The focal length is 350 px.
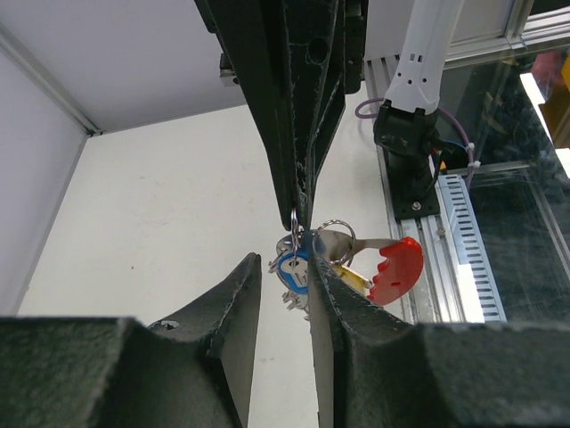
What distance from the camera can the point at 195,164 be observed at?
2.422 ft

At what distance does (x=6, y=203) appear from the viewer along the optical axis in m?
0.696

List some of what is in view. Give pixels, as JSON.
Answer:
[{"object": "keyring", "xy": [294, 218]}]

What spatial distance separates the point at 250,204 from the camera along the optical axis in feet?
2.124

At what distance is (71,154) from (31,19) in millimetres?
299

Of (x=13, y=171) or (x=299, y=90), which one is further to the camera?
(x=13, y=171)

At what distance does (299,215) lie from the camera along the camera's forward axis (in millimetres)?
166

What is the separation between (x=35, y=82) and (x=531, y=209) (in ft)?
3.351

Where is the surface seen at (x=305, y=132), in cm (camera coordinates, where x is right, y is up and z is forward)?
(0.9, 3.6, 14.8)

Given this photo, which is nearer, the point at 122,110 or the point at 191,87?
the point at 191,87

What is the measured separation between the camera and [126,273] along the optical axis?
2.104 ft

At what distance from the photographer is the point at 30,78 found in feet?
2.557

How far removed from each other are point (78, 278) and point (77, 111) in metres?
0.459

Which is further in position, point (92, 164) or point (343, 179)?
point (92, 164)

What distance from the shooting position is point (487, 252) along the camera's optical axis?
1.629ft

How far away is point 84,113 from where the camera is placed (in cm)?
89.3

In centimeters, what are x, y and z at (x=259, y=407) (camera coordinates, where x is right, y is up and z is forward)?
(-3.5, -25.8, 47.1)

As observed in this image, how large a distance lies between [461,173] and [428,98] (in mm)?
179
